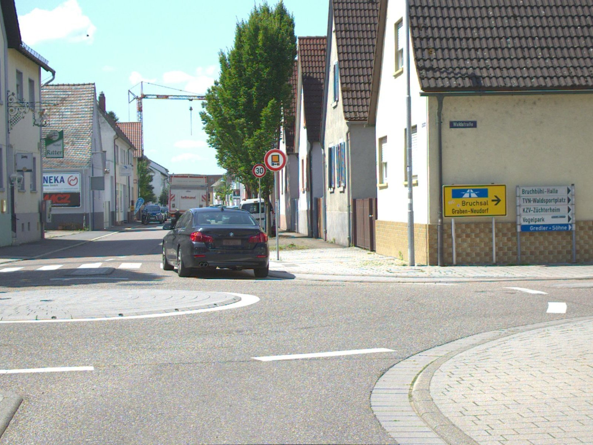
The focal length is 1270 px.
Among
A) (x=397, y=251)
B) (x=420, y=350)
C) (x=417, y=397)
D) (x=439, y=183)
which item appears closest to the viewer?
(x=417, y=397)

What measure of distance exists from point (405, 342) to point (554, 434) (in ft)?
17.1

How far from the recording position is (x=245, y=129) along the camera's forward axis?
55703mm

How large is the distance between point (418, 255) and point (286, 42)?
89.8ft

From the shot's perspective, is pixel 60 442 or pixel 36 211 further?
pixel 36 211

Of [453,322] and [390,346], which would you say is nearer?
[390,346]

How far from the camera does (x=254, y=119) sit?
5430 centimetres

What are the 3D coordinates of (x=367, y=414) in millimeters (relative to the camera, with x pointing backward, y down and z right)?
(-9106, 1362, 506)

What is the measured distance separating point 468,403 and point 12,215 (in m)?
41.1

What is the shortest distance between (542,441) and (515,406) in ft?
4.05

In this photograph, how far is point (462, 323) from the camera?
49.7 feet

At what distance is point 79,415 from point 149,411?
0.49m

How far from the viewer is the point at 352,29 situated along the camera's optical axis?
4356cm

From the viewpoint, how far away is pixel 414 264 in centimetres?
2827

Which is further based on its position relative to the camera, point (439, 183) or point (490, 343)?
point (439, 183)

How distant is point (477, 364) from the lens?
11553 millimetres

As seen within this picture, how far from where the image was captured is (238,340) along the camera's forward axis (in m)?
13.5

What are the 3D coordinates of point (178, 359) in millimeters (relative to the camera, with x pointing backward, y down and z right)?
(-11905, 1279, -1103)

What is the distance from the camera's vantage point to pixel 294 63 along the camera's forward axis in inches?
2116

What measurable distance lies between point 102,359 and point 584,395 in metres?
4.65

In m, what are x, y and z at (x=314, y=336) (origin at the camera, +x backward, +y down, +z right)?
(-13.89, 1.24, 0.20)

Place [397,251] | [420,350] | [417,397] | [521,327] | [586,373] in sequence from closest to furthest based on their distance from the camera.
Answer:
[417,397], [586,373], [420,350], [521,327], [397,251]

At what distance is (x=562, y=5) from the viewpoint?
96.0 feet
